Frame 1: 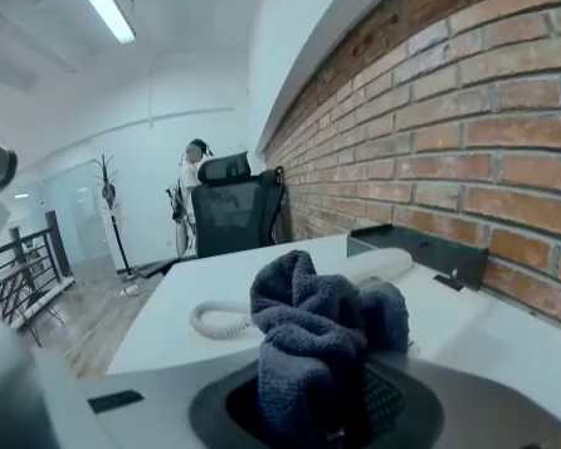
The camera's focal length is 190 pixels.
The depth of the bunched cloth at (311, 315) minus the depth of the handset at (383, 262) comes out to -0.134 m.
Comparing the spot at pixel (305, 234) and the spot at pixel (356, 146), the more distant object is the spot at pixel (305, 234).
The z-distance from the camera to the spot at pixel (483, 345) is 0.117 m.
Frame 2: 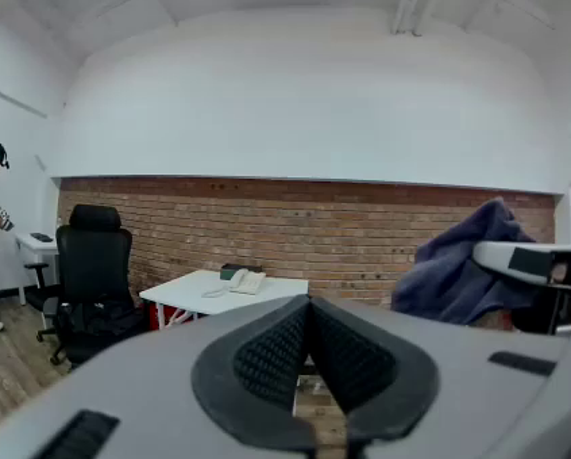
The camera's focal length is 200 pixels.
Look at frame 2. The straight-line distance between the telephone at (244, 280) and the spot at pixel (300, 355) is 1.142 m.
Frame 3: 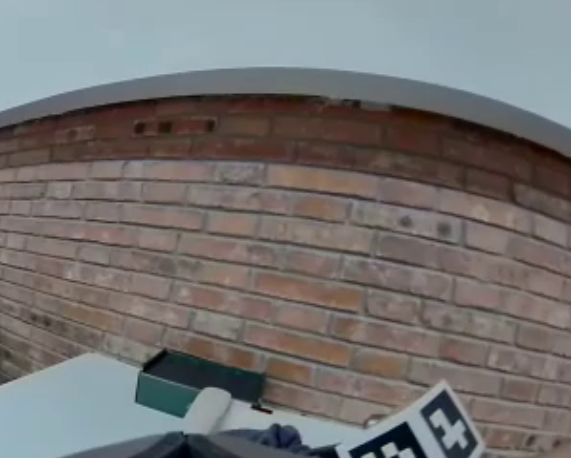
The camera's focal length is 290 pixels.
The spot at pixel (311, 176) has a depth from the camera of 0.650 m.
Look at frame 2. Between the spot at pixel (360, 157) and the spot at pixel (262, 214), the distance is 0.764 m.
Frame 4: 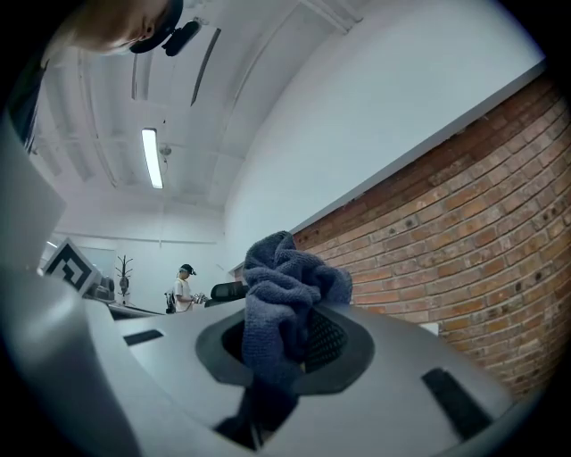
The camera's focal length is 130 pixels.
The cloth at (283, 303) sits 0.072 m from the camera.
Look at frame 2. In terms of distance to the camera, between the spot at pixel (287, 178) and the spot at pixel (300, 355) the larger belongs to the spot at pixel (287, 178).
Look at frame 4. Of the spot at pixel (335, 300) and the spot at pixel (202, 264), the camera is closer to the spot at pixel (335, 300).
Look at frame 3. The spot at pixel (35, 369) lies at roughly 0.606 m from the camera.
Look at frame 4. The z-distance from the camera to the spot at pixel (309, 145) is 0.828 m.
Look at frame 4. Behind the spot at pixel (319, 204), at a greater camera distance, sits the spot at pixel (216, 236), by 2.254 m.
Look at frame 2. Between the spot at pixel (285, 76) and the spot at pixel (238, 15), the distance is 0.958 m.
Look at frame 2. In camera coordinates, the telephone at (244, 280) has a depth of 1.197 m.
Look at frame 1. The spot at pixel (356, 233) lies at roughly 0.389 m from the camera.
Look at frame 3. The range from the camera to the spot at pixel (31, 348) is 0.618 m.
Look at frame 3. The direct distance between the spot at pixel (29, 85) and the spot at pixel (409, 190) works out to 0.997 m.
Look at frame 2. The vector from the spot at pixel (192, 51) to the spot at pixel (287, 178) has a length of 1.510 m.
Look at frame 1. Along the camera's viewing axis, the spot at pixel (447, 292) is 0.149 m out.
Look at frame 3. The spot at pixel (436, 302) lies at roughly 0.604 m from the camera.
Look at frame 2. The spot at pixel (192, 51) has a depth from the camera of 1.335 m.
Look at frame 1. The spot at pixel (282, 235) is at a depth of 1.973 m.
